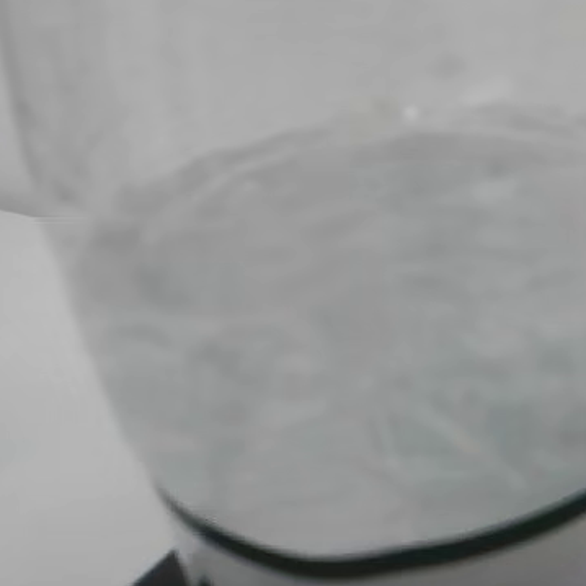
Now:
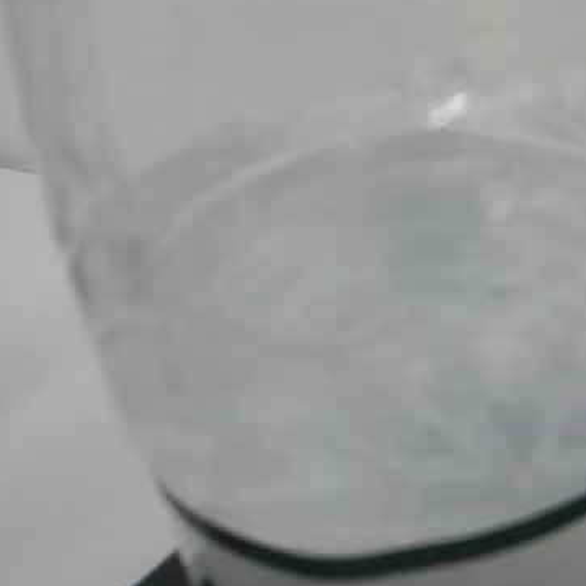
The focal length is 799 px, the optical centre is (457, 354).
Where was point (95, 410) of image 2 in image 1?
out of view
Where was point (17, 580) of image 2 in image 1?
out of view
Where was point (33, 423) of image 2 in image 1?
out of view
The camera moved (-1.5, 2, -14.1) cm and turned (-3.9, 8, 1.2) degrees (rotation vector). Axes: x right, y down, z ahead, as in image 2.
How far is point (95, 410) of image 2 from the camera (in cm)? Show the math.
Same point in image 1: out of view, so can't triangulate
Depth by eye ≈ 37.7 cm
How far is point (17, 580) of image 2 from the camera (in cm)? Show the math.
Same point in image 1: out of view, so can't triangulate
Depth by eye ≈ 29.6 cm
